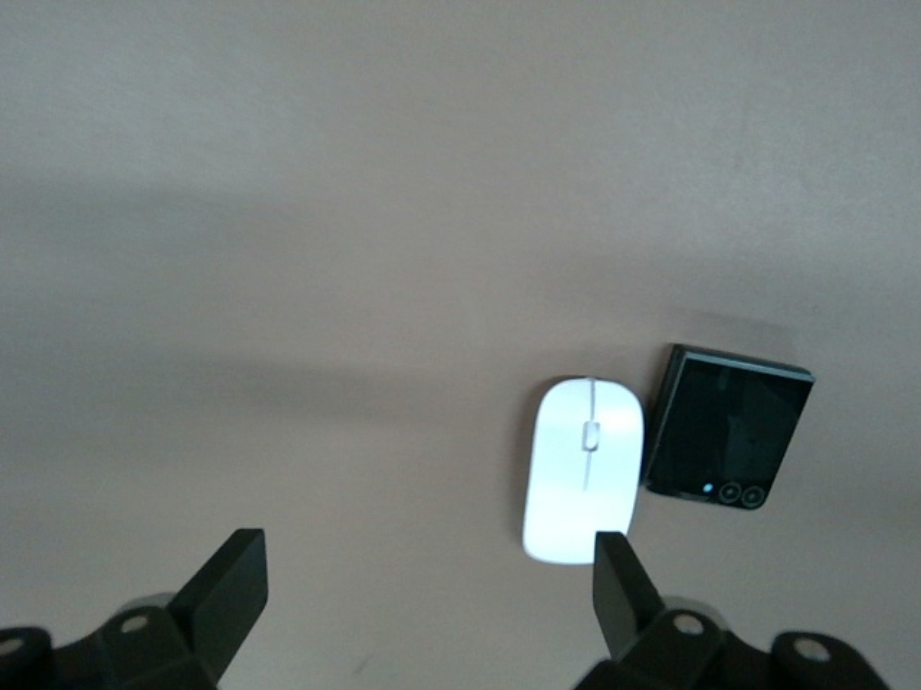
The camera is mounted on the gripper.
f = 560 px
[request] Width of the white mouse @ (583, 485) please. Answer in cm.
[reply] 5.6 cm
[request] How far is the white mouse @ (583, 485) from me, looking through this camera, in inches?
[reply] 11.5 in
